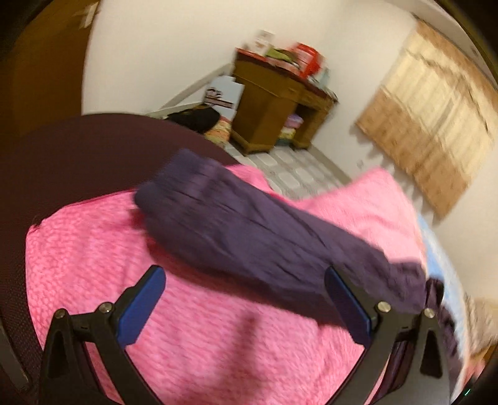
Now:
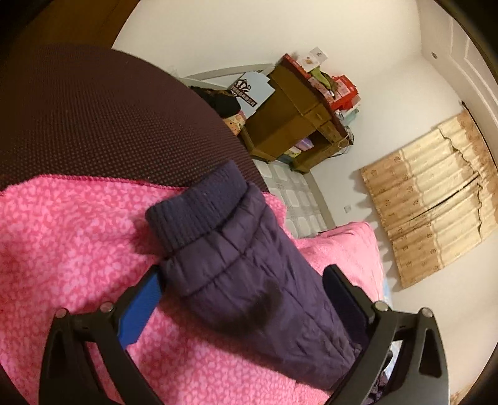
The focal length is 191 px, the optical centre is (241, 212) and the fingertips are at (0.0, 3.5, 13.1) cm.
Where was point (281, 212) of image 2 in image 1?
[252, 173]
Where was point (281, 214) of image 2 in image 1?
[253, 175]
